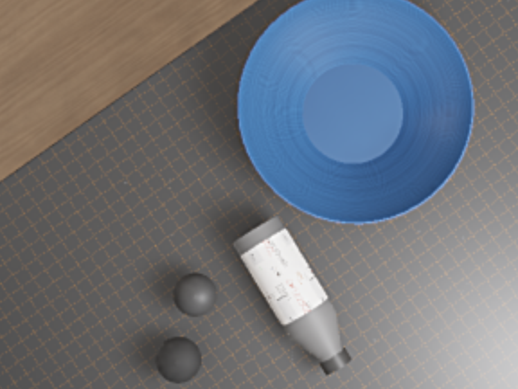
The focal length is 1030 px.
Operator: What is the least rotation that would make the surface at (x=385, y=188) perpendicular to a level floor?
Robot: 46 degrees
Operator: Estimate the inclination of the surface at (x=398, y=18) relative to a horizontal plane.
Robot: 47 degrees
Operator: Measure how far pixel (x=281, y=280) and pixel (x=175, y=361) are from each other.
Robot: 13 centimeters
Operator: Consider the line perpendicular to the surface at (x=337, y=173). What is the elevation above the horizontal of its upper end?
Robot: 48 degrees
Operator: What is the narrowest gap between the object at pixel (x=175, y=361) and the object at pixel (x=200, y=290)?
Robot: 2 centimeters
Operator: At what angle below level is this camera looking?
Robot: 87 degrees
